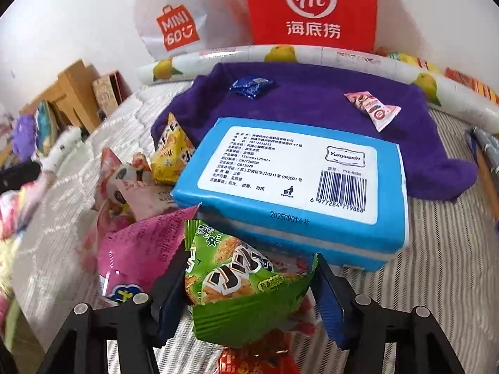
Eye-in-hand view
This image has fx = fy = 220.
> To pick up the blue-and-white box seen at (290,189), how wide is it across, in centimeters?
9.6 centimeters
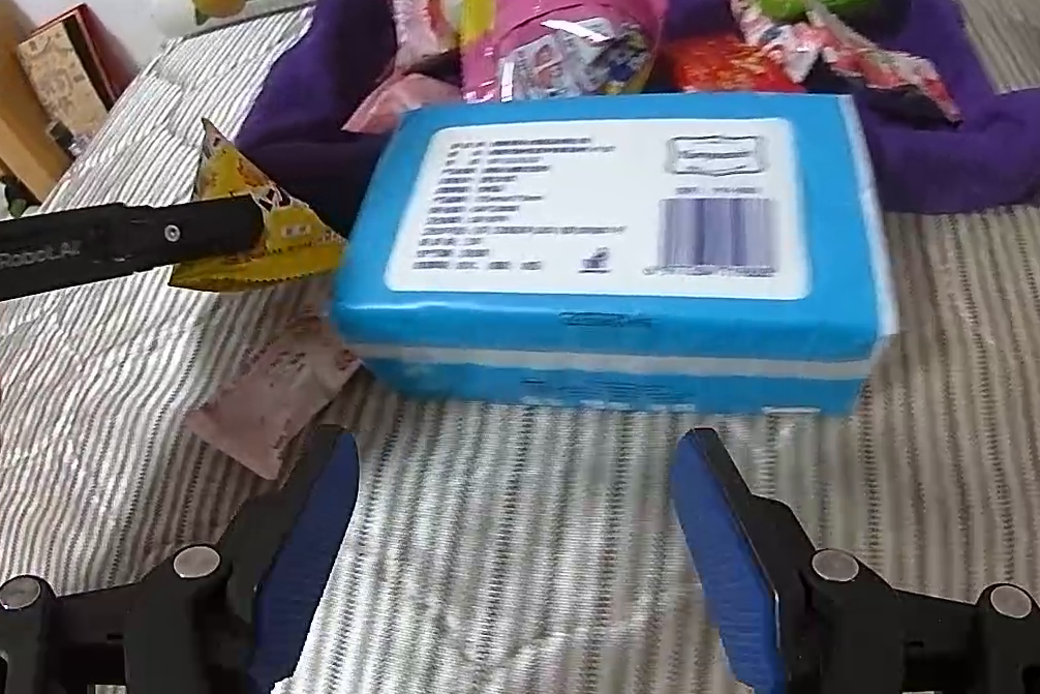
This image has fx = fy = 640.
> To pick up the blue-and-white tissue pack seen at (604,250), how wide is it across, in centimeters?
9.7 centimeters
